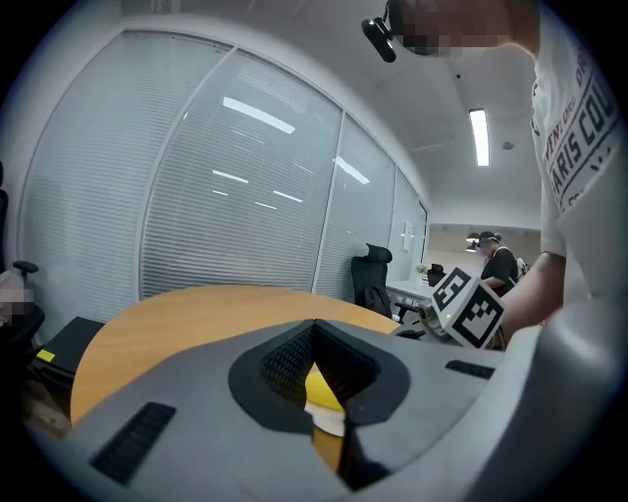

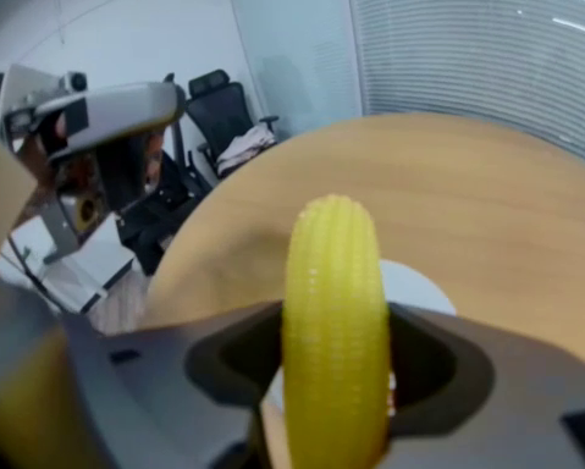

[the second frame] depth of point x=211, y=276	0.2 m.
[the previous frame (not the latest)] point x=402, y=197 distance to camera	1.9 m.
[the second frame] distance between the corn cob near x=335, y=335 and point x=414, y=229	0.2 m.
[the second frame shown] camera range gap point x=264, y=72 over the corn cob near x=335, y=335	1.1 m.
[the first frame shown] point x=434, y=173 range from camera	2.6 m.
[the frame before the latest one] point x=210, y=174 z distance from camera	0.6 m.
